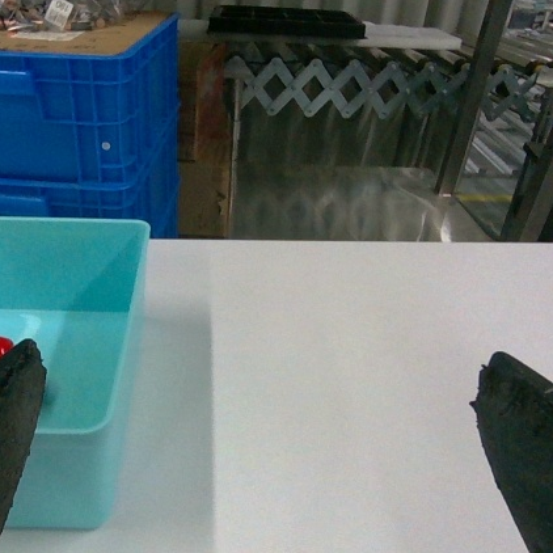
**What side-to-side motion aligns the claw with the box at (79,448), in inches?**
3.0 inches to the left.

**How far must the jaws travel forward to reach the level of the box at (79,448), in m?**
0.111 metres.

